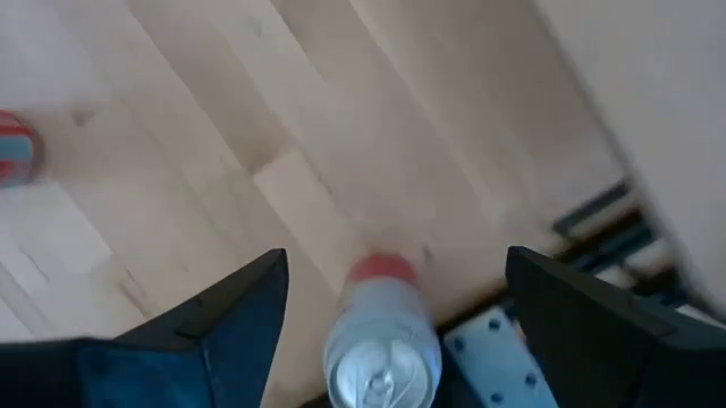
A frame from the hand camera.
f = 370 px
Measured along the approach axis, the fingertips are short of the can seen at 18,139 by 18.5 centimeters.
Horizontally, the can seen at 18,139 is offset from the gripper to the left.
